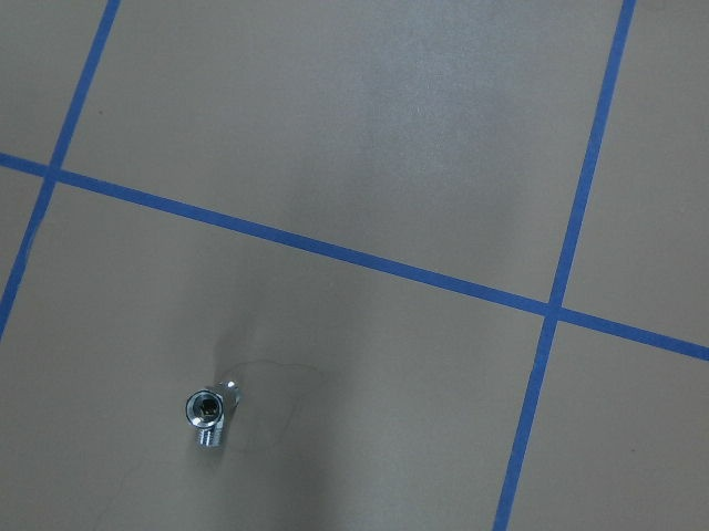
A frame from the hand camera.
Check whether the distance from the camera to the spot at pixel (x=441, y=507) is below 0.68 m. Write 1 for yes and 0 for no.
1
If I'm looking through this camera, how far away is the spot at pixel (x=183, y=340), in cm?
About 38.8 cm.
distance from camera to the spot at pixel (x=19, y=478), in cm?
About 37.7 cm.
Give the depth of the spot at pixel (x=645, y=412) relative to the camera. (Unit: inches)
About 15.1 in.
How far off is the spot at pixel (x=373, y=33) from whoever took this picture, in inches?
About 16.2 in.
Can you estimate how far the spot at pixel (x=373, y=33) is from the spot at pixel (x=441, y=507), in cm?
About 37.1 cm.
